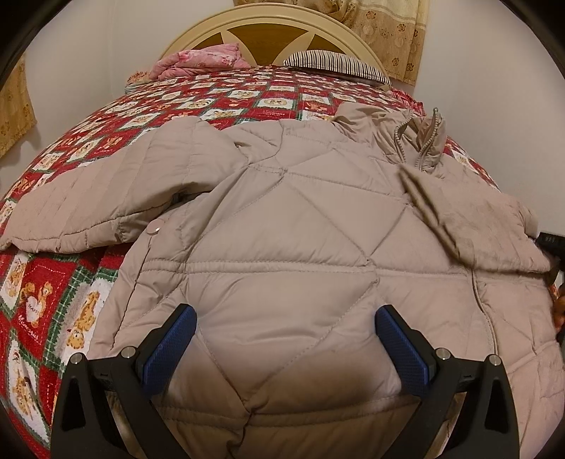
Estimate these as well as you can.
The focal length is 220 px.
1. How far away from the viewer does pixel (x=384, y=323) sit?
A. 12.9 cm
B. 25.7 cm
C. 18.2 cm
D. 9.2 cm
D.
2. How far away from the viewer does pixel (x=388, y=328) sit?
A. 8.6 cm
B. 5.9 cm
A.
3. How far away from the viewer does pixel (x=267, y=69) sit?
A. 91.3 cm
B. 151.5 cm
A.
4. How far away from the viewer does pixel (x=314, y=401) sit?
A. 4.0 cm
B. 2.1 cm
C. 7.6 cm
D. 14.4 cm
C.
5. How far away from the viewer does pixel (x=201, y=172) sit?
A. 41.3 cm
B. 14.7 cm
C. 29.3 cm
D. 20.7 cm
B.
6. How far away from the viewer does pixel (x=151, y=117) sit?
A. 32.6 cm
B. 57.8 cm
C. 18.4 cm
A.
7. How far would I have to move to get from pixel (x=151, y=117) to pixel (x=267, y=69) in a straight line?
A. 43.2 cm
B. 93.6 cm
B.
